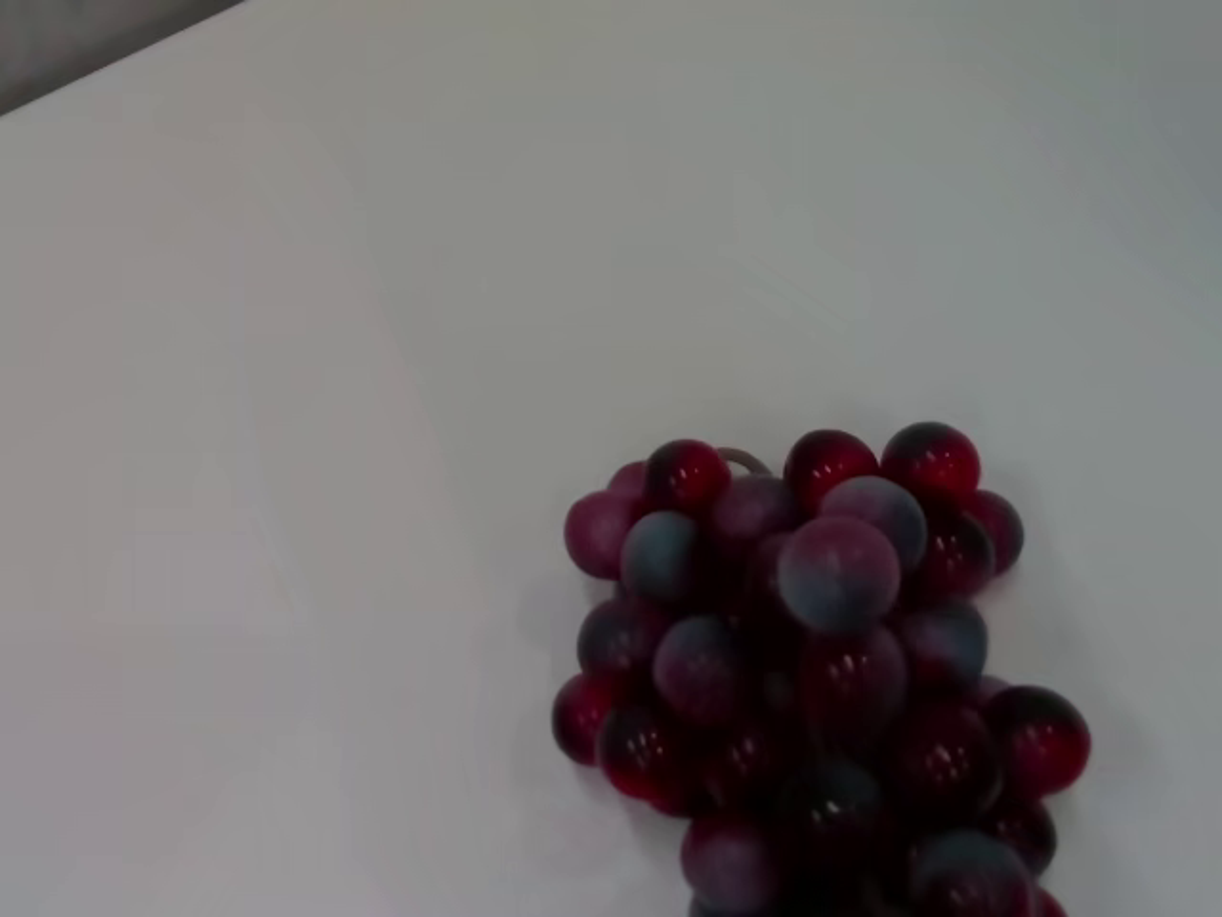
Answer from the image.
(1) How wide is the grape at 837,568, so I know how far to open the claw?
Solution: 1.9 centimetres, roughly.
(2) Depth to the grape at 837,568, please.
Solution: The depth is 19.2 centimetres.
